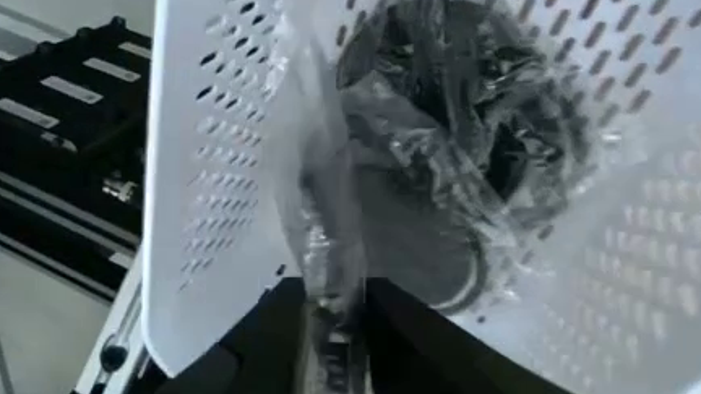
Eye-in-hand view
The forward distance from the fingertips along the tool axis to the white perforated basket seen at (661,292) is 1.1 inches.
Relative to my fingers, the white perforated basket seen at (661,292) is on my right.
